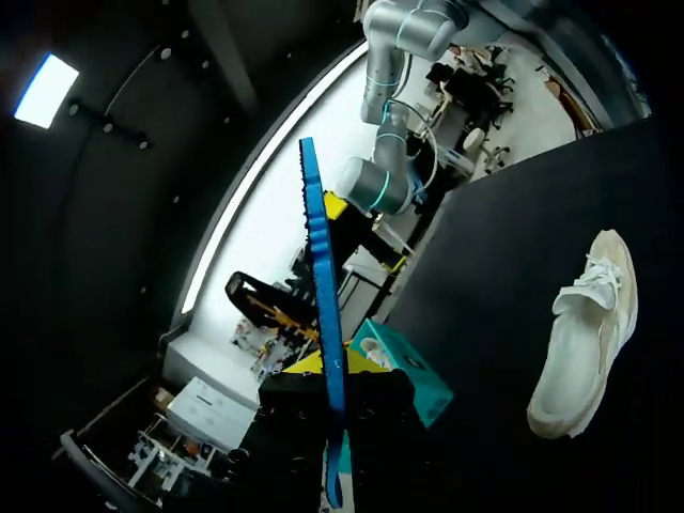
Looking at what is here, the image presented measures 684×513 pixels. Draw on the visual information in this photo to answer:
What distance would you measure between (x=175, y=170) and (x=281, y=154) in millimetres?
1598

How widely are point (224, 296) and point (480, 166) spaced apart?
413.8 cm

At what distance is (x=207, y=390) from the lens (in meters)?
2.406

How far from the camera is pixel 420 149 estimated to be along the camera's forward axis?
178.3cm

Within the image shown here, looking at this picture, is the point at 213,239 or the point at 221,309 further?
the point at 221,309

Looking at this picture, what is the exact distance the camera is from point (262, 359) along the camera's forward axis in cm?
313.1

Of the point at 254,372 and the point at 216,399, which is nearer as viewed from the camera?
the point at 216,399

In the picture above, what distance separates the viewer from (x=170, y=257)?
2723mm

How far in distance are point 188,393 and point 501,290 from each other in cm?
335.9

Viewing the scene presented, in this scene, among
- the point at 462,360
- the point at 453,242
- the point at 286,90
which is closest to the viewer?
the point at 462,360

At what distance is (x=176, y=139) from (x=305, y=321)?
2.722m

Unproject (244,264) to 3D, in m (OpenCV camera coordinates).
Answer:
(-1.422, 0.036, 3.149)

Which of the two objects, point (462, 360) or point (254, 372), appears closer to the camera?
point (462, 360)

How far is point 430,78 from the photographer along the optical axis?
2.920 meters

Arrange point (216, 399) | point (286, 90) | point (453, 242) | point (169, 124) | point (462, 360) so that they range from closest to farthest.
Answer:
1. point (462, 360)
2. point (453, 242)
3. point (169, 124)
4. point (216, 399)
5. point (286, 90)

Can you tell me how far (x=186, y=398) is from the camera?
2.019 meters

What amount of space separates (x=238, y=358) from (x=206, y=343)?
63.3 centimetres

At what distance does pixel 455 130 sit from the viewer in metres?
3.048

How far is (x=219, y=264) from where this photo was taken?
10.334ft

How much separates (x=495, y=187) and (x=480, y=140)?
1883mm

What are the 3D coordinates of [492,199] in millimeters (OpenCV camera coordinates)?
(477, -197, 573)

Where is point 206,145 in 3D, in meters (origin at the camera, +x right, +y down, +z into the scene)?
(-1.876, -1.637, 2.471)

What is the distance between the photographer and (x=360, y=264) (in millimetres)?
3207
